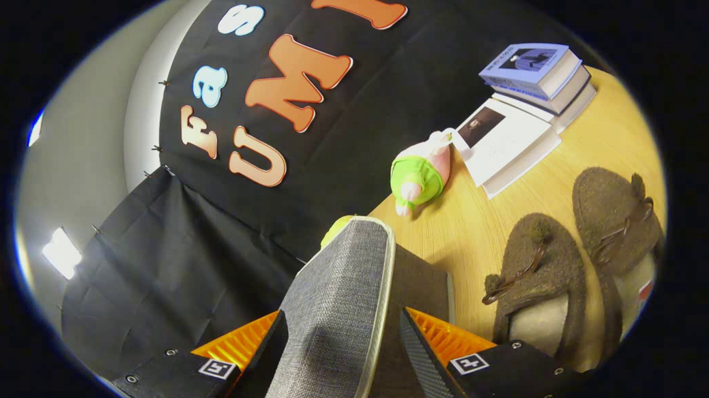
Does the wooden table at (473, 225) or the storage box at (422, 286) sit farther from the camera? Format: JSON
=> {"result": "wooden table"}
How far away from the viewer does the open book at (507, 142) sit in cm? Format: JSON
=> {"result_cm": 29.1}
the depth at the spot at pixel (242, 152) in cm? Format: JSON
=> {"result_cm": 90.4}
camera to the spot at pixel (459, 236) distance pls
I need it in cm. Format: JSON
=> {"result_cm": 33.1}
